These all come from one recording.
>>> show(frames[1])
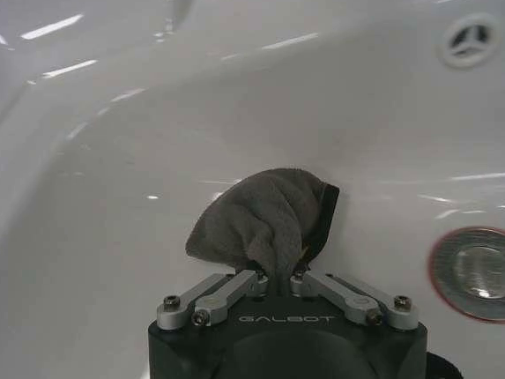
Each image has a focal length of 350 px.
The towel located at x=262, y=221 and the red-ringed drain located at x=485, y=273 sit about 14.5cm from each other.
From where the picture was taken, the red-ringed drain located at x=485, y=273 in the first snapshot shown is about 21.3cm away.
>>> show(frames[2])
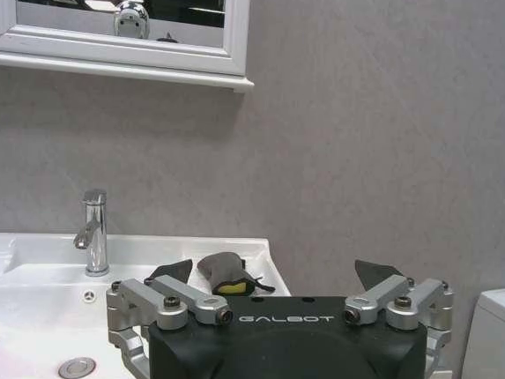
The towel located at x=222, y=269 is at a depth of 75.3cm.
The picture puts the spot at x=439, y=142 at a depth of 93.6cm.
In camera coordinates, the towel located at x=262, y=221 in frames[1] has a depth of 20.0cm.
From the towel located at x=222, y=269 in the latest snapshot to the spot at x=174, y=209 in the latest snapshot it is 20.6cm.
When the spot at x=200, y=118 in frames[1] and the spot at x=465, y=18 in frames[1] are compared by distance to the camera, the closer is the spot at x=465, y=18 in frames[1].
